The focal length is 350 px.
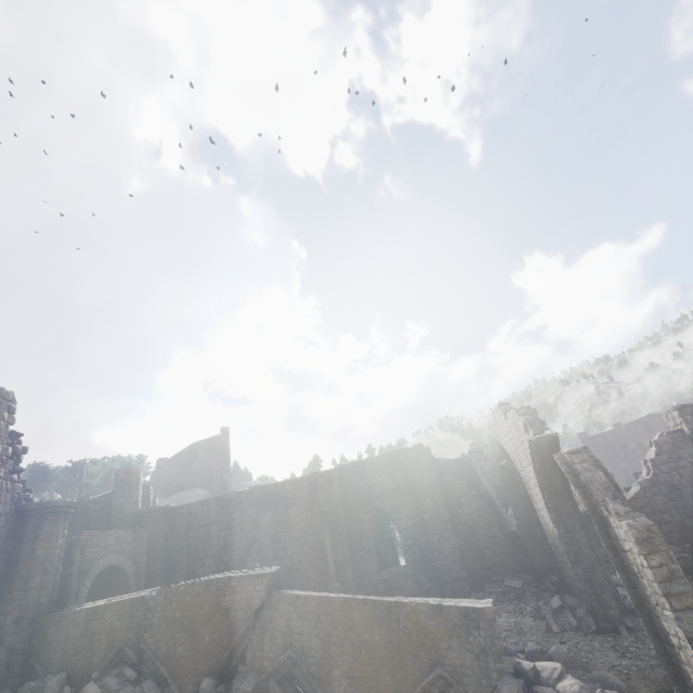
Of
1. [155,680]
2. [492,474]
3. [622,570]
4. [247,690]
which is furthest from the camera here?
[492,474]

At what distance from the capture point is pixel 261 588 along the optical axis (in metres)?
10.3

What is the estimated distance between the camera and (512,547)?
17.4 m

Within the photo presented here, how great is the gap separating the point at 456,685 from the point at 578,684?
264cm

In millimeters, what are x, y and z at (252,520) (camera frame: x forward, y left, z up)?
(20484, 5537, -10274)

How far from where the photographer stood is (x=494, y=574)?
1705 cm

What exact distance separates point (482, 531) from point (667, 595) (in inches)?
453

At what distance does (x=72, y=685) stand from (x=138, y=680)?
308 centimetres

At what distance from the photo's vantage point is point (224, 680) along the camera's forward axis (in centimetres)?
982

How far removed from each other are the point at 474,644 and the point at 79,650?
1306 centimetres

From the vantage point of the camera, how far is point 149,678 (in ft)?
34.1

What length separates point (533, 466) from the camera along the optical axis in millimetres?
12461

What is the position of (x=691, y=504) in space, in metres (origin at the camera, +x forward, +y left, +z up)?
(16.70, -16.62, -7.59)

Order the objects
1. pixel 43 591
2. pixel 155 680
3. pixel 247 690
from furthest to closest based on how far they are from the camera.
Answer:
pixel 43 591 > pixel 155 680 > pixel 247 690

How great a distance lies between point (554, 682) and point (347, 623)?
5.01 metres

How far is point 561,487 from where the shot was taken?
39.1 feet

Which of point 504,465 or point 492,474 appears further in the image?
point 492,474

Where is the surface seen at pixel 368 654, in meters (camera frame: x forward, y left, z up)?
(9.04, -0.58, -8.04)

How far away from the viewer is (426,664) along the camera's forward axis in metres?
8.64

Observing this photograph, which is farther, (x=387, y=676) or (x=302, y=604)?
(x=302, y=604)

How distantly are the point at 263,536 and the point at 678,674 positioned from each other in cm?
1766

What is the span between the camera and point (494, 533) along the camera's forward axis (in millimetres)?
17781

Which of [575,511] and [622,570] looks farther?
[575,511]
